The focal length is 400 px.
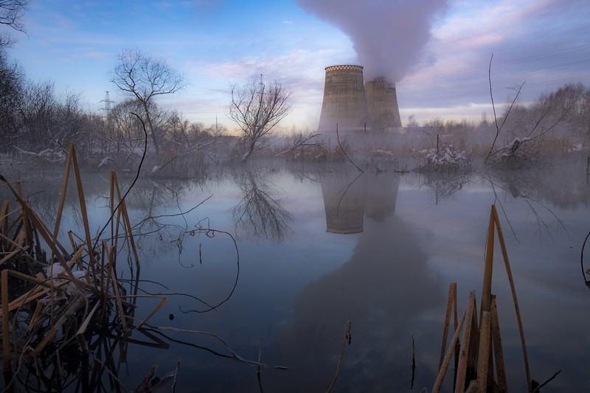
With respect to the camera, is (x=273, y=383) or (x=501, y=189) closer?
(x=273, y=383)

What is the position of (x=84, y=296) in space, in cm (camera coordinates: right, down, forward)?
(-112, 53, 214)

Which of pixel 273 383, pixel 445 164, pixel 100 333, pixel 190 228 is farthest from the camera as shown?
pixel 445 164

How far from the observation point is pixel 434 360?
1998 mm

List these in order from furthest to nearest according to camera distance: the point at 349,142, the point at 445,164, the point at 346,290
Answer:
the point at 349,142 > the point at 445,164 > the point at 346,290

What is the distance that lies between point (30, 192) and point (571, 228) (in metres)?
10.1

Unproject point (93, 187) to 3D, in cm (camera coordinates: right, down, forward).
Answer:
(-505, -22, 1008)

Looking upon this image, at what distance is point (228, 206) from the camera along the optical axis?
686 cm

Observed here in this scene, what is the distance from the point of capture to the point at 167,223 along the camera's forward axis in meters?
5.51

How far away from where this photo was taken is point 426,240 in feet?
14.1

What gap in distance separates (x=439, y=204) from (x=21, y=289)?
5.66 meters

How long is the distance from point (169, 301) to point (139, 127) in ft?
53.8

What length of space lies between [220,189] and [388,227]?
5.26 meters

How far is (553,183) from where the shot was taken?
871 cm

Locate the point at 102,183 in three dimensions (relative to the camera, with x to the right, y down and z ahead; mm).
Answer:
(-5333, -369, 11172)

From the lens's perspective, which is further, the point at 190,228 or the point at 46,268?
the point at 190,228

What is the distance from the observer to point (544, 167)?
12.4 meters

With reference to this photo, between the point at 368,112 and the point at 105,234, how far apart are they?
1865 centimetres

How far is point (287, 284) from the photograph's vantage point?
3.05 metres

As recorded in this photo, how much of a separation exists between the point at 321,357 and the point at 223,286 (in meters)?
1.24

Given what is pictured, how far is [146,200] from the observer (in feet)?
25.6

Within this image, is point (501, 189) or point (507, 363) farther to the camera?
point (501, 189)

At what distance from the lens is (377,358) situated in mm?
2025
